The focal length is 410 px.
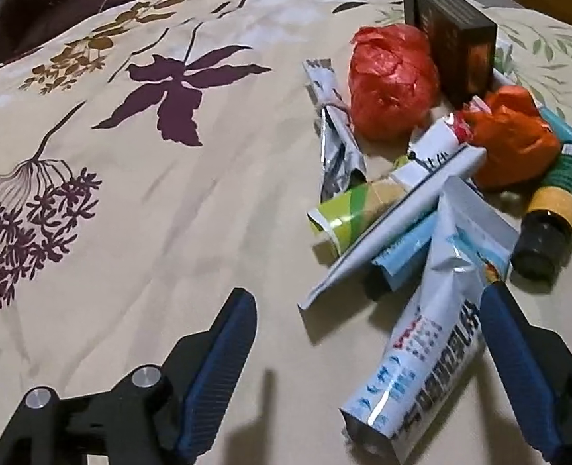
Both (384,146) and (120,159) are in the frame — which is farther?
(120,159)

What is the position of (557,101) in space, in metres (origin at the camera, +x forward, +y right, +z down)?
(0.194, 0.160, -0.077)

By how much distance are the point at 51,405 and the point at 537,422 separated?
0.319 feet

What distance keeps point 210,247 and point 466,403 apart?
0.120 metres

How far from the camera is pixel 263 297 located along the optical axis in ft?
0.514

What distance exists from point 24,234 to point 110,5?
1715 mm

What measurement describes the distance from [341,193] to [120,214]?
115mm

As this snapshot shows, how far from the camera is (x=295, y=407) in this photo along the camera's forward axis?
0.128 m

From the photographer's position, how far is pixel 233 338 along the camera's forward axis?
102 millimetres

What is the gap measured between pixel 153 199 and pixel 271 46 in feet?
0.513

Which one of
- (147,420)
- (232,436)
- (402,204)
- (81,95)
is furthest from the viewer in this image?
(81,95)

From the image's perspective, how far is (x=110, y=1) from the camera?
4.789 ft

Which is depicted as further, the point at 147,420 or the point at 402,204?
the point at 402,204

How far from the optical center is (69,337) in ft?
0.514

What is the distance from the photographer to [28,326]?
0.534 ft

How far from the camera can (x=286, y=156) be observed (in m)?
0.204

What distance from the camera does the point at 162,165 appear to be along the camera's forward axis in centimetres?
21.7

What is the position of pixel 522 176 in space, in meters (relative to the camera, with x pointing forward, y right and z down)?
(0.147, 0.097, -0.022)

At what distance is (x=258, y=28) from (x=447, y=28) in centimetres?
17.4

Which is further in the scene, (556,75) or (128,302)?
(556,75)

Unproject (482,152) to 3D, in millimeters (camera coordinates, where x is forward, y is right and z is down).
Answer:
(145, 77, -31)

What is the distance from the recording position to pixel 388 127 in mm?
182

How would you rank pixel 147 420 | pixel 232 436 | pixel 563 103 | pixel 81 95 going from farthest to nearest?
pixel 81 95, pixel 563 103, pixel 232 436, pixel 147 420
